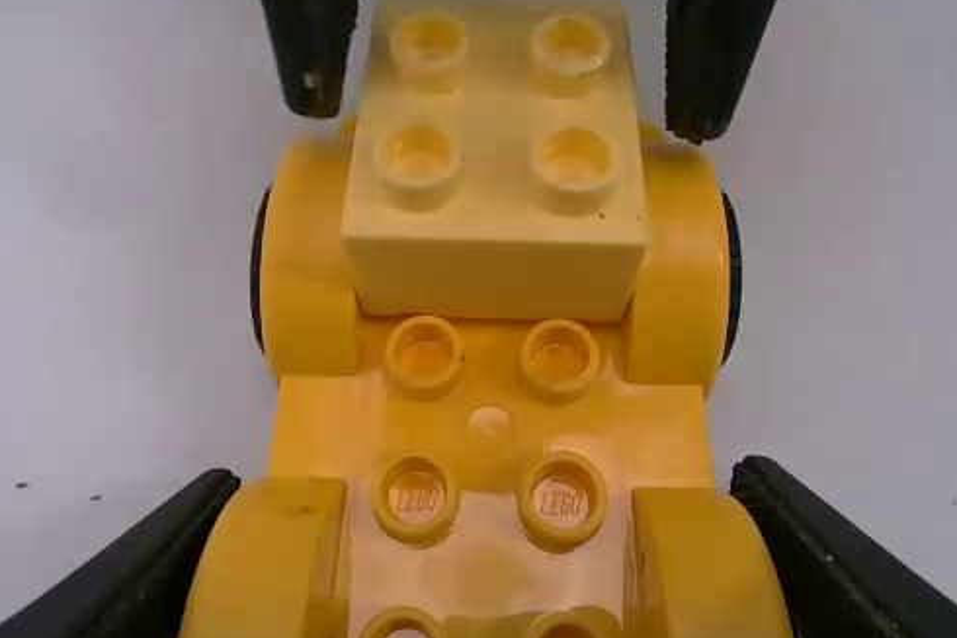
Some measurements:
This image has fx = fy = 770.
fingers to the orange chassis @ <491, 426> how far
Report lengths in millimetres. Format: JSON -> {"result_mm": 13}
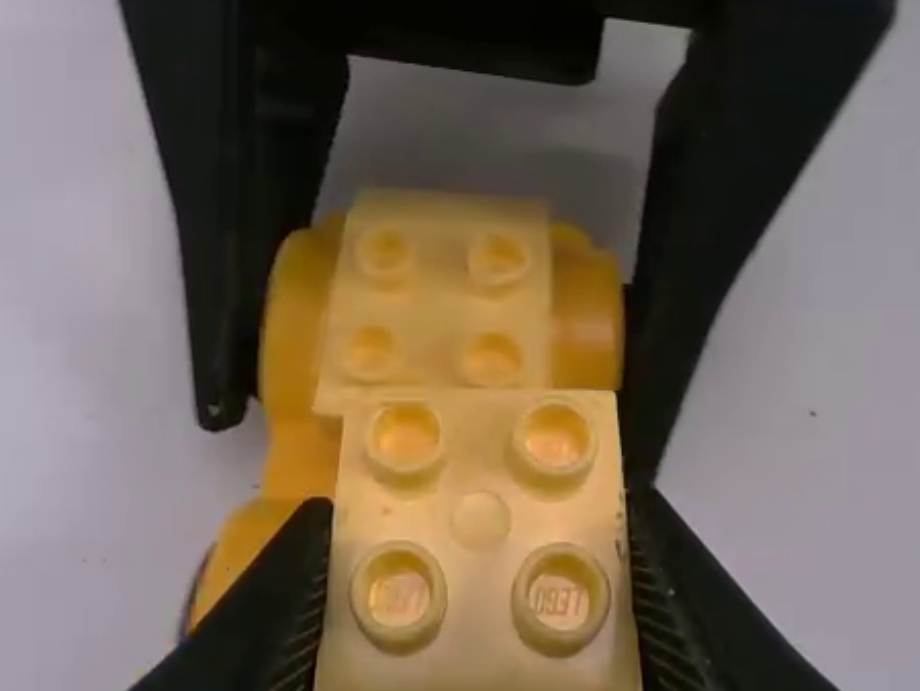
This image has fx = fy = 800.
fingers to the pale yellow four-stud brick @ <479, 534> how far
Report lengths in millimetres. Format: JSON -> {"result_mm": 8}
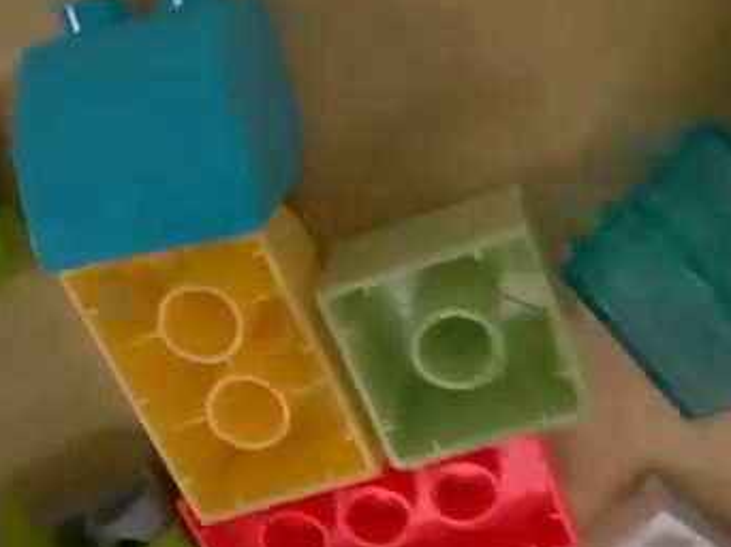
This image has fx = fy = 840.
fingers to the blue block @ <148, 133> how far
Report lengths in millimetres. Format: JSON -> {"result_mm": 60}
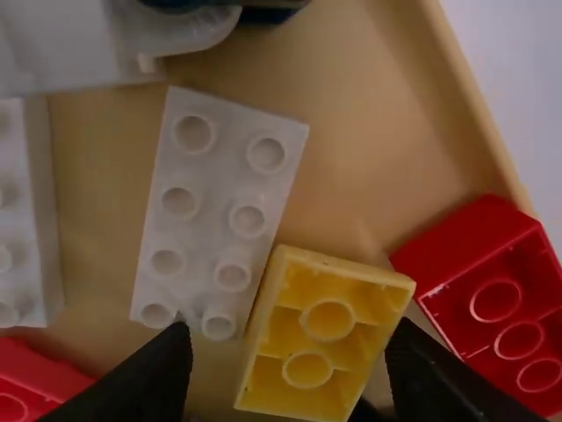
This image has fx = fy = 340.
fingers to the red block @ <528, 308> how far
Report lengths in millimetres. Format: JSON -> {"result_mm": 62}
